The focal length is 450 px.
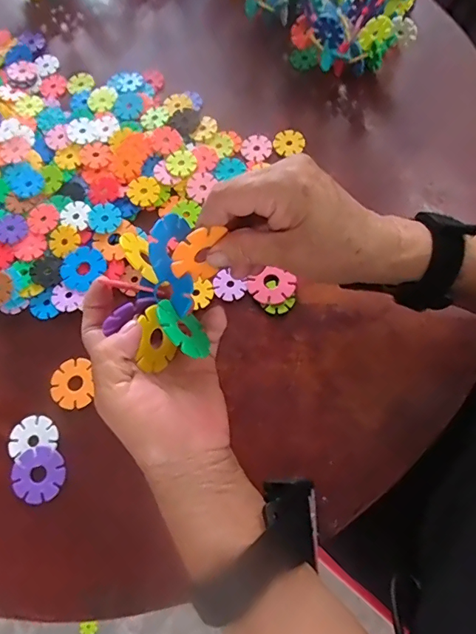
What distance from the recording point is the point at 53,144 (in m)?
0.461

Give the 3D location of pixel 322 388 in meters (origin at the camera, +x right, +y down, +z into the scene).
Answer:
(0.070, 0.059, 0.370)

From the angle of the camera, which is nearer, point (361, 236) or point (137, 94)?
point (361, 236)

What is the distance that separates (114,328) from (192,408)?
7.3 centimetres

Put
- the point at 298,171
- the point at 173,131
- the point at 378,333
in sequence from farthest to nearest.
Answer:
the point at 173,131 → the point at 378,333 → the point at 298,171

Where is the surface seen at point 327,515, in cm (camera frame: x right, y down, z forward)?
(6.8, 15.0, 33.9)

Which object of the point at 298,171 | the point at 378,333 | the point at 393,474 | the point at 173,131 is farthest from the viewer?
the point at 173,131

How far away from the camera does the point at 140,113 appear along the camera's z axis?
472 millimetres

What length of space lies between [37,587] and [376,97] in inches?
21.84

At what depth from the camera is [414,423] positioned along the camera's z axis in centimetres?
35.0

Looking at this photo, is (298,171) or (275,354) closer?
(298,171)

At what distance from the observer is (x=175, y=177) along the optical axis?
442mm

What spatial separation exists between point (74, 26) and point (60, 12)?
0.082 feet

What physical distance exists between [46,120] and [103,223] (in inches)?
6.02

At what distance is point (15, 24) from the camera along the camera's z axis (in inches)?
21.22

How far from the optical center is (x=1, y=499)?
14.15 inches

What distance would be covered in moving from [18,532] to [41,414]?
0.091m

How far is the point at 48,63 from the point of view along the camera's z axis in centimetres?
51.5

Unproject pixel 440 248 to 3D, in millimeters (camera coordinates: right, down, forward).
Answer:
(120, -40, 265)

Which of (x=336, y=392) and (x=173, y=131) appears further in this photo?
(x=173, y=131)

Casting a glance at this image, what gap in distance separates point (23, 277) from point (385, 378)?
0.337 metres

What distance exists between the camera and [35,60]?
51.5 centimetres

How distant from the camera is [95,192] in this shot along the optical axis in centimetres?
44.4
